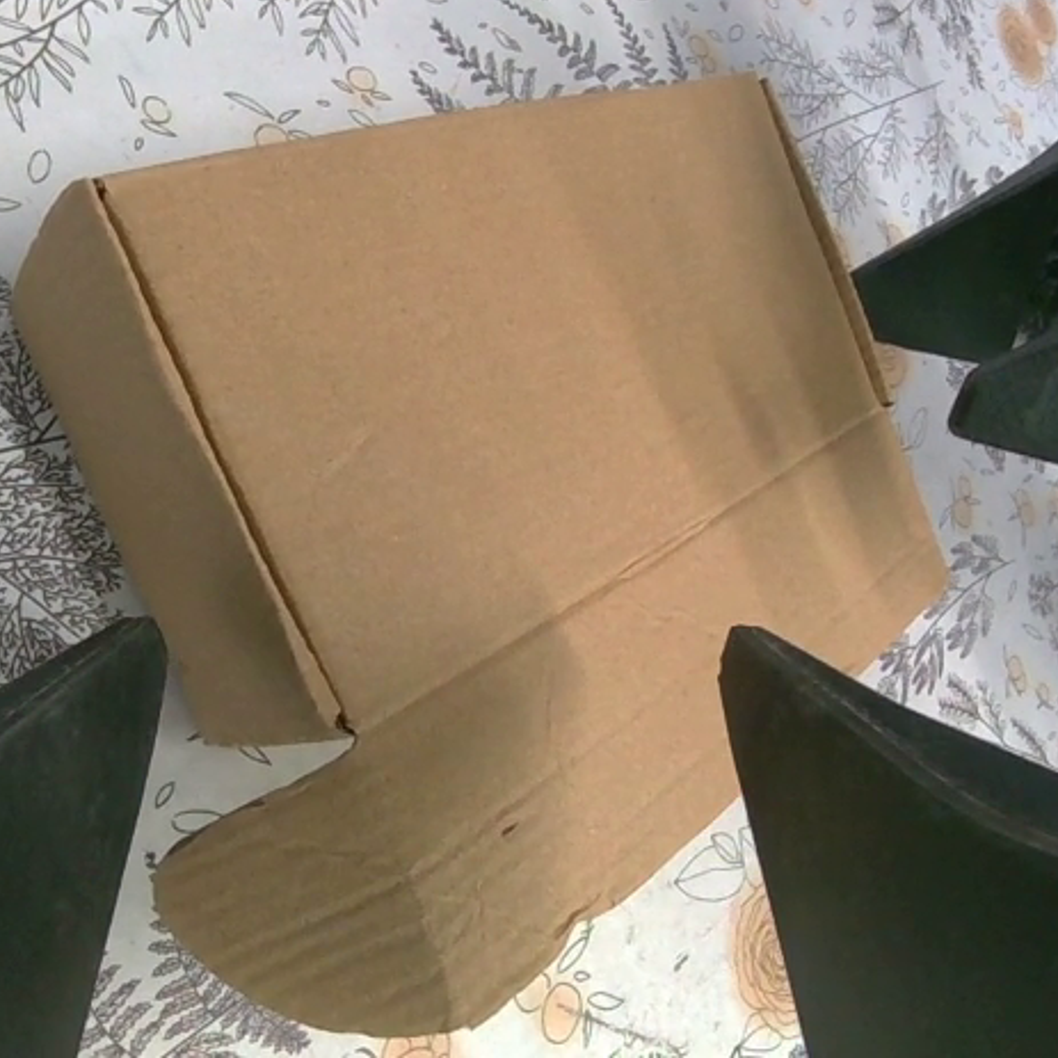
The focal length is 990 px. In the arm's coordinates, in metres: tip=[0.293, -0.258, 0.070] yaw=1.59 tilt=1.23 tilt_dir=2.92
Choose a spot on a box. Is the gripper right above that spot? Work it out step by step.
Box: at (453, 355)
Where the gripper would land: (410, 652)
Error right in the picture ~ 0.006 m
Error up in the picture ~ 0.053 m
Picture right, in the arm's axes = (cos(yaw), sin(yaw)) = (cos(1.59), sin(1.59)) = (-0.019, 1.000)
Picture up, in the arm's axes = (-sin(yaw), cos(yaw)) = (-1.000, -0.019)
Move = error right * picture right + error up * picture up = 0.006 * (-0.019, 1.000) + 0.053 * (-1.000, -0.019) = (-0.053, 0.005) m
New position = tip + move = (0.293, -0.258) + (-0.053, 0.005) = (0.240, -0.253) m
Length of the move = sqrt((-0.053)**2 + 0.005**2) = 0.053 m
Lined up (within 0.02 m)? 0.053 >= 0.02, so no
